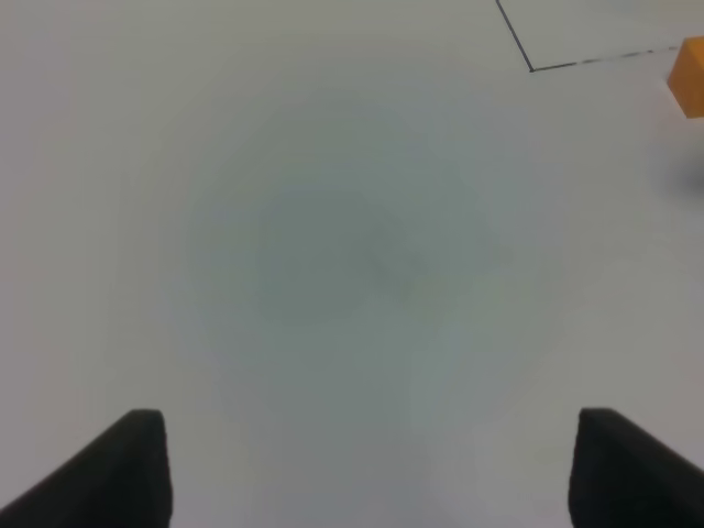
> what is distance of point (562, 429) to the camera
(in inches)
Around 13.7 in.
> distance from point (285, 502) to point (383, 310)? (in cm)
My estimate is 12.0 cm.
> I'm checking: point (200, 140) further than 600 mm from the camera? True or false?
false
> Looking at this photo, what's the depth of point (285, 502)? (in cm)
Roughly 33.4 cm from the viewpoint.
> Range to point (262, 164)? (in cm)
About 46.8 cm.
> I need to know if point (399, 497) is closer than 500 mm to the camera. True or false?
true
